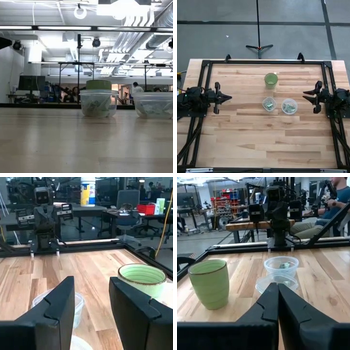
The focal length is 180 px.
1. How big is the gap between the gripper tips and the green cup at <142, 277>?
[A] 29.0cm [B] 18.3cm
A
